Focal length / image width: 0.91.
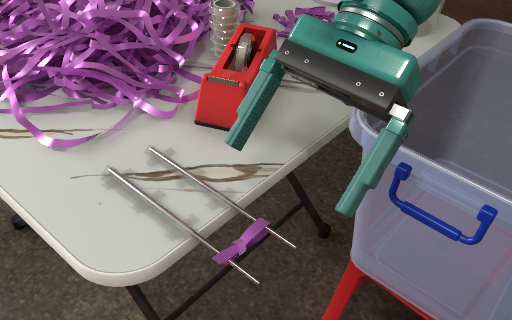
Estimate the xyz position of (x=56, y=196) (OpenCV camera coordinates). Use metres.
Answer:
(-0.201, 0.037, 0.474)

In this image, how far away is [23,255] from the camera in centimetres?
108.0

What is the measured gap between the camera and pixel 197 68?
2.252ft

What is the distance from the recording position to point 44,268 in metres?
1.056

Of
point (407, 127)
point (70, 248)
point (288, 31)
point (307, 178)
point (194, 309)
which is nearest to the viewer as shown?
point (407, 127)

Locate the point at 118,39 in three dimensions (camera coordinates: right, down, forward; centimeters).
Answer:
(-18.7, -16.4, 63.9)

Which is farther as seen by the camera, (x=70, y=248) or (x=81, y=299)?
(x=81, y=299)

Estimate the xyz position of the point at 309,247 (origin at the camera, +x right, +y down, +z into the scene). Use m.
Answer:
(0.131, 0.214, 1.148)

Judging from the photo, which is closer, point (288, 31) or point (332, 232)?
point (288, 31)

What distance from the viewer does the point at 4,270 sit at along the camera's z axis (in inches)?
41.18

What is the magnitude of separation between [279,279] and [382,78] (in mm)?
787

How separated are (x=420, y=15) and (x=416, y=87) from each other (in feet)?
0.189

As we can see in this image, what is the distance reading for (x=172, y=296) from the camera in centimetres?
102.1

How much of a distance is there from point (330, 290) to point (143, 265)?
723 millimetres

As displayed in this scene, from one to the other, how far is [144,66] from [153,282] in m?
0.567

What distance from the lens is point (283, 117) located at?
1.982 feet

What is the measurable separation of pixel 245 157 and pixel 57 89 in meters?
0.279

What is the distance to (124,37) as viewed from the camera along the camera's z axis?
25.71 inches

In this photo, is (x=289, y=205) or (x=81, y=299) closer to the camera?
(x=81, y=299)

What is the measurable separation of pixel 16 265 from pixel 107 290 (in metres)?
0.224

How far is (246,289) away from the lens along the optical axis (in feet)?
3.432

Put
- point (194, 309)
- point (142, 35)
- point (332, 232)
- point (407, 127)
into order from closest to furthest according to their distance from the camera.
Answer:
point (407, 127)
point (142, 35)
point (194, 309)
point (332, 232)

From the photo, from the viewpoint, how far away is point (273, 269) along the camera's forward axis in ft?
3.582
